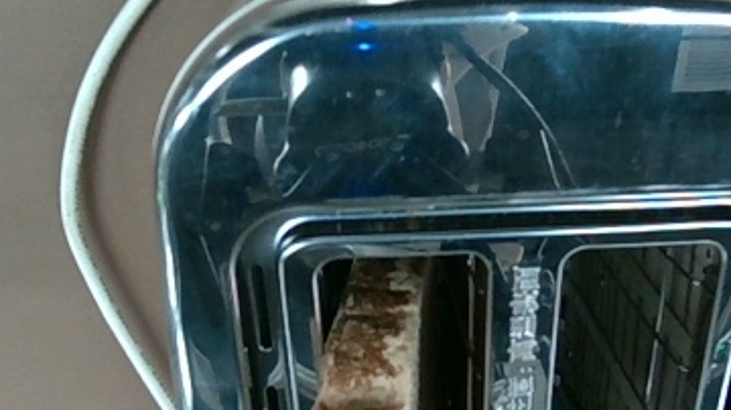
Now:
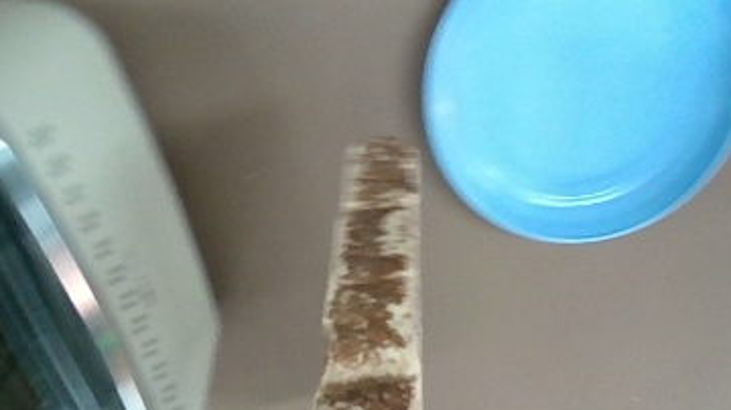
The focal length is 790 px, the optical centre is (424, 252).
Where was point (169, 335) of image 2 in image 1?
out of view
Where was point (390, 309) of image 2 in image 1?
moved
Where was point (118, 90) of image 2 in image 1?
hidden
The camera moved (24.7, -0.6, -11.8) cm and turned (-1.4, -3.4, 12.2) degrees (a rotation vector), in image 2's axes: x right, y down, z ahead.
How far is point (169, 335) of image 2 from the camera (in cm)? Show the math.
Same point in image 1: out of view, so can't triangulate
Depth by eye ≈ 38.5 cm
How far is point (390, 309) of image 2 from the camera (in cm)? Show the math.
Same point in image 1: it moved, so can't triangulate
Depth by eye ≈ 14.8 cm
